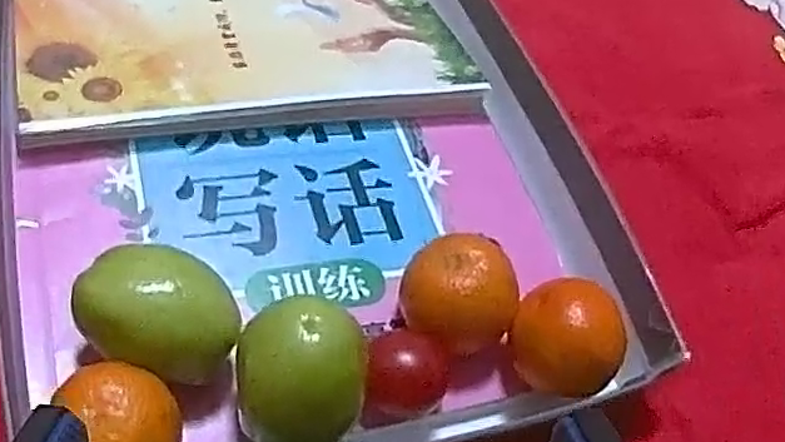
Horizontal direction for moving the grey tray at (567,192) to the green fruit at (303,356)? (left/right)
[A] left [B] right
[A]
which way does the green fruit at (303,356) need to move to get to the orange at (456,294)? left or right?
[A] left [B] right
[B]
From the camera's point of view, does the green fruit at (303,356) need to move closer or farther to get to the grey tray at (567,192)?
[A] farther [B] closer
[A]
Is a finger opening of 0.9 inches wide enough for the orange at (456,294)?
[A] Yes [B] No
[B]
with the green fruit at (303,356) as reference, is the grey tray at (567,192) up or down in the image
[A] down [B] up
[B]
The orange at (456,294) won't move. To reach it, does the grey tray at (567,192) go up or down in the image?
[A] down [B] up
[A]
